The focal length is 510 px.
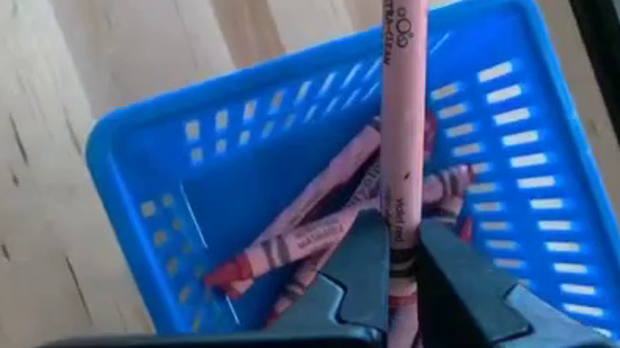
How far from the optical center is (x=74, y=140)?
0.154 m

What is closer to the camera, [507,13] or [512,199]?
[507,13]

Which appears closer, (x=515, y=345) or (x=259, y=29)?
(x=515, y=345)

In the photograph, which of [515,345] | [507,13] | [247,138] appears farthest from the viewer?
[247,138]

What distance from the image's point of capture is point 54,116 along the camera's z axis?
153 mm

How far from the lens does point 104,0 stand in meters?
0.157

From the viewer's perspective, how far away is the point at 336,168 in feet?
0.529

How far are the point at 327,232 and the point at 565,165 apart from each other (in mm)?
69

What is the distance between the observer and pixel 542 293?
16.0cm

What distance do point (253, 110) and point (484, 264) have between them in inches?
2.61

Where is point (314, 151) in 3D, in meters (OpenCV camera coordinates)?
(0.002, -0.008, 0.167)

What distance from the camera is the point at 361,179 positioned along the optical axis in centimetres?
16.6

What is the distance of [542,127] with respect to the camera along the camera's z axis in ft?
0.443

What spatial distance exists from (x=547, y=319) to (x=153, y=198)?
3.46 inches

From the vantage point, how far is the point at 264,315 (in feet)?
0.534

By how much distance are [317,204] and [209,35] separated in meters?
0.064

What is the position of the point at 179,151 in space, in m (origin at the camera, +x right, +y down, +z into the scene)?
(-0.032, -0.006, 0.131)

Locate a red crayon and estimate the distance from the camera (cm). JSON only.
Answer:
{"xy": [404, 55], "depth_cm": 8.9}
